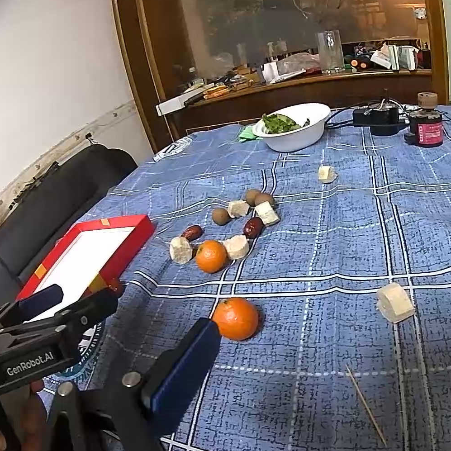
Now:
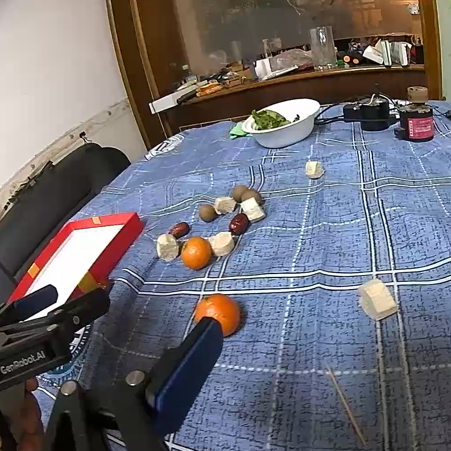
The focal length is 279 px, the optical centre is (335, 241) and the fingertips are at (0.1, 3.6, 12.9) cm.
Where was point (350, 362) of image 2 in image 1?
[369, 364]
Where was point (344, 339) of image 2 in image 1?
[363, 341]
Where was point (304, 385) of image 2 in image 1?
[324, 386]
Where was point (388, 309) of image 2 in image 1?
[405, 312]
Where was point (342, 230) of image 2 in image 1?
[356, 234]
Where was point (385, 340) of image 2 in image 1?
[403, 342]
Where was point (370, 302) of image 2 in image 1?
[388, 305]
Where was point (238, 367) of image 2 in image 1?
[257, 370]
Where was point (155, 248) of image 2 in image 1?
[168, 250]
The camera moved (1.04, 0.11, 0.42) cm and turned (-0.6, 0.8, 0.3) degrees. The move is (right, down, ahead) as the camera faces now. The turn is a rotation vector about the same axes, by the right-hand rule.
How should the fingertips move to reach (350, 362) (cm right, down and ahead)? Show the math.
Match in image 1: (369, 364)
Lens distortion: too large to triangulate
Depth ≈ 15.8 cm
Right of the camera ≈ 0.9 cm
Down from the camera ≈ 7.3 cm
Offset = (right, down, depth) − fingertips = (0.9, 7.3, 15.8) − (0.1, 3.6, 12.9) = (0.8, 3.7, 2.9) cm
Between the fingers? no
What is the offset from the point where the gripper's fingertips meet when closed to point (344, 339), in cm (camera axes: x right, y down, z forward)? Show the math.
Match in image 1: (363, 341)
Lens distortion: too large to triangulate
Depth ≈ 17.2 cm
Right of the camera ≈ 0.6 cm
Down from the camera ≈ 6.3 cm
Offset = (right, down, depth) − fingertips = (0.6, 6.3, 17.2) − (0.1, 3.6, 12.9) = (0.5, 2.7, 4.3) cm
Between the fingers? no
